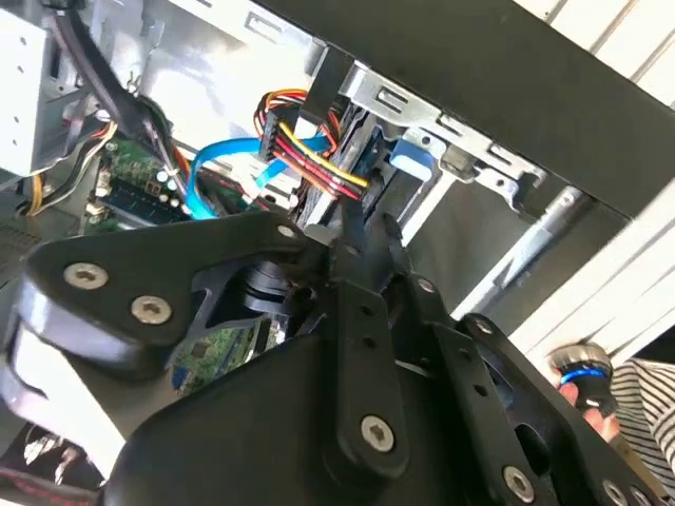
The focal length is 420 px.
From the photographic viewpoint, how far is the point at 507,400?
105mm

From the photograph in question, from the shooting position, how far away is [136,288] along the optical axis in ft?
0.245

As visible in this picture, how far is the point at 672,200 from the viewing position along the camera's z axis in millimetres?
337

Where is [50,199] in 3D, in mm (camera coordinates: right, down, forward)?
(-228, -40, 330)

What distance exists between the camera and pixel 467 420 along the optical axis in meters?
0.077

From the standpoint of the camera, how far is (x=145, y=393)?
6.9 centimetres

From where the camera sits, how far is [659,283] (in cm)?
38.1

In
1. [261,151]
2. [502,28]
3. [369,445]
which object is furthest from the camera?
[261,151]

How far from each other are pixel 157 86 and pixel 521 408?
315 mm

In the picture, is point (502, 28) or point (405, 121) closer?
point (502, 28)

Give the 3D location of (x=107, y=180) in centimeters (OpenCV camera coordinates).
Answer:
(-18.0, -5.4, 32.6)

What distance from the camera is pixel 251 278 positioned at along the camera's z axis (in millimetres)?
107

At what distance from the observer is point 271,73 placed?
0.299 metres

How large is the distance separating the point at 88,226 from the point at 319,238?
0.309 metres

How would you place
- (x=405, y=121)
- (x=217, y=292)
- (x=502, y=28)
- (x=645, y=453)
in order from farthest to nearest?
1. (x=645, y=453)
2. (x=405, y=121)
3. (x=502, y=28)
4. (x=217, y=292)

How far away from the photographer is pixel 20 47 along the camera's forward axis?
143 millimetres

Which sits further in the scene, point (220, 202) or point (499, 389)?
point (220, 202)

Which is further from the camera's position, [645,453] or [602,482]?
[645,453]

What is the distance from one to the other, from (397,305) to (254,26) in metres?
0.098

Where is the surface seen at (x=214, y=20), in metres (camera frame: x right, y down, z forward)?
(-0.038, -0.072, 0.130)

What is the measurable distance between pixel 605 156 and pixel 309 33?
109mm

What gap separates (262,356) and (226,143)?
13.0 centimetres

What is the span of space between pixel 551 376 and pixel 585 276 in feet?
0.380
